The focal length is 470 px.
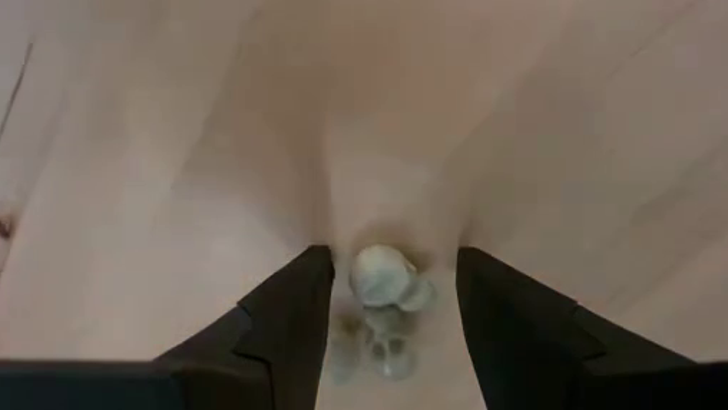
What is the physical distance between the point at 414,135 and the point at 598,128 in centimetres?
3.7

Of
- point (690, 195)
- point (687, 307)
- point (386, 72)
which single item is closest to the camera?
point (386, 72)

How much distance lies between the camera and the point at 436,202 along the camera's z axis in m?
0.100

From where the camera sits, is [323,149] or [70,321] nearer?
[323,149]

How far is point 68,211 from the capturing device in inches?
3.73

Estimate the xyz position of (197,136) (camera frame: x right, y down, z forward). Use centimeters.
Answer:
(-3.2, -1.3, 8.8)

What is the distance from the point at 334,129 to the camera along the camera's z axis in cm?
8.9

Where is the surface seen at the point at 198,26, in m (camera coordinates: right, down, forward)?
(-0.028, -0.030, 0.076)

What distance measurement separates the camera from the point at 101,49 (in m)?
0.077

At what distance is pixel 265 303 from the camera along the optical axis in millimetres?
75

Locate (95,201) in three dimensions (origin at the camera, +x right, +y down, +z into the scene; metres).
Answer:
(-0.055, -0.001, 0.094)

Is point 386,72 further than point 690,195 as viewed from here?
No

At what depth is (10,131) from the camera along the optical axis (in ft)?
0.276

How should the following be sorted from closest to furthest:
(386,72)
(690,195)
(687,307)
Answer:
(386,72) → (690,195) → (687,307)

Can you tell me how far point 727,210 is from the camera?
4.19 inches

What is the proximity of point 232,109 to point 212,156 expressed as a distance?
0.011 m

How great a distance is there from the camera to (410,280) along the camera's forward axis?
10.8cm

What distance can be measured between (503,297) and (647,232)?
0.168 ft

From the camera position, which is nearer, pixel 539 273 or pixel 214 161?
pixel 214 161

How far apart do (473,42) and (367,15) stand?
0.064 ft

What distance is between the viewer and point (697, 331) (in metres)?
0.130

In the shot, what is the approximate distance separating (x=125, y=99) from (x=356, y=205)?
4.9 centimetres

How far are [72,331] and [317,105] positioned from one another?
0.282 feet
